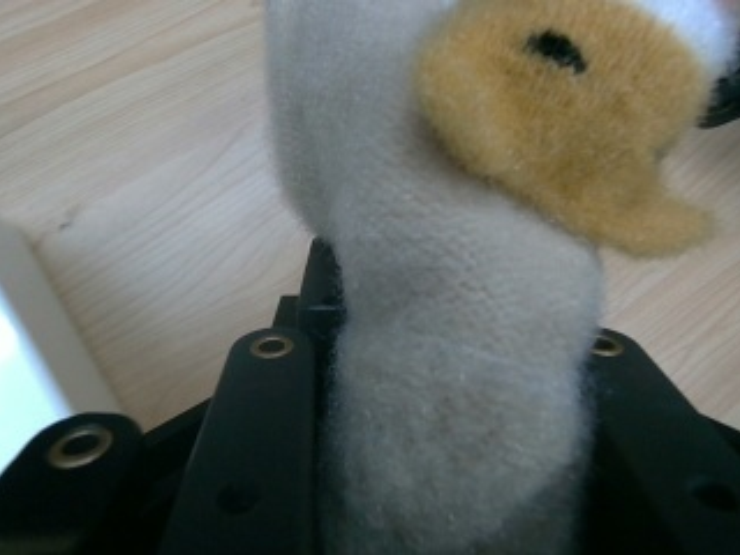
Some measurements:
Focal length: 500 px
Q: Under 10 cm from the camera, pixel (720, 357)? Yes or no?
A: No.
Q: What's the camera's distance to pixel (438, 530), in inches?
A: 2.5 in.
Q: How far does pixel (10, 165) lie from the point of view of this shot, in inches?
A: 9.5 in.
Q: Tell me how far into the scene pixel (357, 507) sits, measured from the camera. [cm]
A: 6.7 cm.
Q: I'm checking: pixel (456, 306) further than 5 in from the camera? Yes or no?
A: No.
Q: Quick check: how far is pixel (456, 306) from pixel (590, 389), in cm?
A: 2.4 cm.
